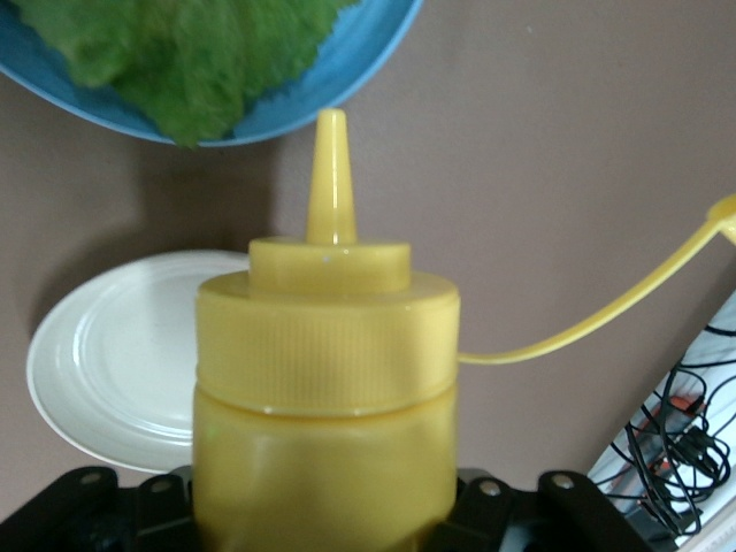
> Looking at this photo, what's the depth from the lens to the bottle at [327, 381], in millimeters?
76mm
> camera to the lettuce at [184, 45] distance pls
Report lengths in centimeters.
16.8cm
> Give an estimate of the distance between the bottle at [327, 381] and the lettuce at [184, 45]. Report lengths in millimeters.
154mm
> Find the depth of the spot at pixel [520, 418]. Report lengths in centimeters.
45.7cm
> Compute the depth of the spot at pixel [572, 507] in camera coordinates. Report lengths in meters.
0.096m
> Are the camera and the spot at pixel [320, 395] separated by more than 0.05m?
yes
